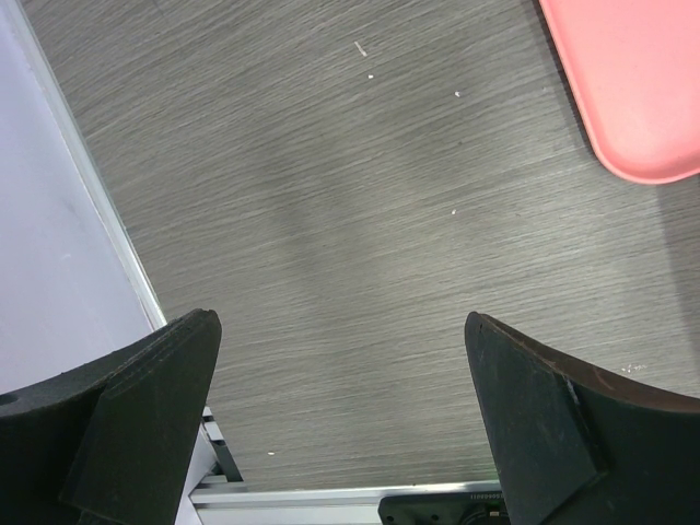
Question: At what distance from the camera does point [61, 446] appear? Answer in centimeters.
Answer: 6.7

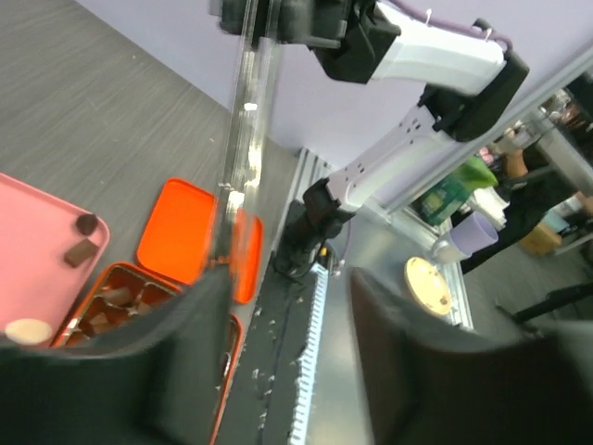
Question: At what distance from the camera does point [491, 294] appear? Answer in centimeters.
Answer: 288.2

